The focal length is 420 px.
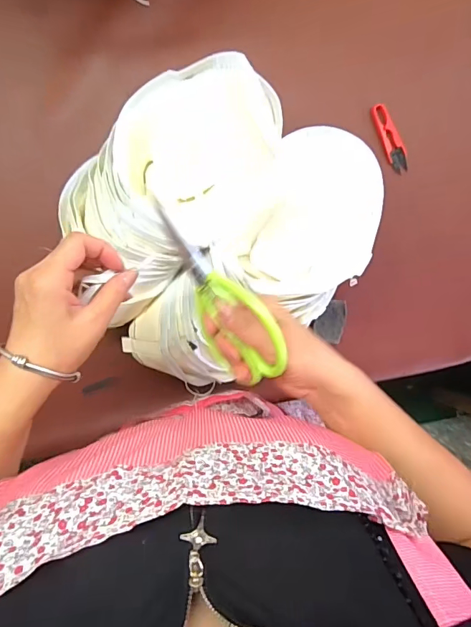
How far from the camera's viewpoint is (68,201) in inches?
20.01

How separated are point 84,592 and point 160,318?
347 mm

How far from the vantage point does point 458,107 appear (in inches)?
23.43

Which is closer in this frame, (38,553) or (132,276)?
(38,553)

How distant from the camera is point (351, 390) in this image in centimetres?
38.1

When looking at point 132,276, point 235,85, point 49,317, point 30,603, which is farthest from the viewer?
point 235,85

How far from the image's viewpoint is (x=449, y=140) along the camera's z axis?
0.597m

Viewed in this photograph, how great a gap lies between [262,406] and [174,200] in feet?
0.877

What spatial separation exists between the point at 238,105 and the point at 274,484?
367 millimetres

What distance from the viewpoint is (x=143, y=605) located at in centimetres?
19.9

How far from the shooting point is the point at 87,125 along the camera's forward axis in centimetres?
59.0

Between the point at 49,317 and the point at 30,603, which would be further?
the point at 49,317

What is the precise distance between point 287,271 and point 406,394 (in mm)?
1057

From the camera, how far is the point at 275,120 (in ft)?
1.466

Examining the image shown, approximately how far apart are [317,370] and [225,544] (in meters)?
0.184

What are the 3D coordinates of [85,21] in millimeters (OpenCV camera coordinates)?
(-200, -390, 543)

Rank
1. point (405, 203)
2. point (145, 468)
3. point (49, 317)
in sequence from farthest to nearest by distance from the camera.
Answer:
point (405, 203) → point (49, 317) → point (145, 468)

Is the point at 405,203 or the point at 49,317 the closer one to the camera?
the point at 49,317

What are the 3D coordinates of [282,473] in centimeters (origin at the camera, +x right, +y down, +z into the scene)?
(3.0, 10.1, 27.1)

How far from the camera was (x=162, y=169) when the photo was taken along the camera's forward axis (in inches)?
17.70

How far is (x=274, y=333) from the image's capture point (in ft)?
1.129

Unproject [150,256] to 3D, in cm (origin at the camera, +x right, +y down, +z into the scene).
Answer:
(-9.9, -6.7, 48.4)

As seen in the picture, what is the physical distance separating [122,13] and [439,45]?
43.8 cm
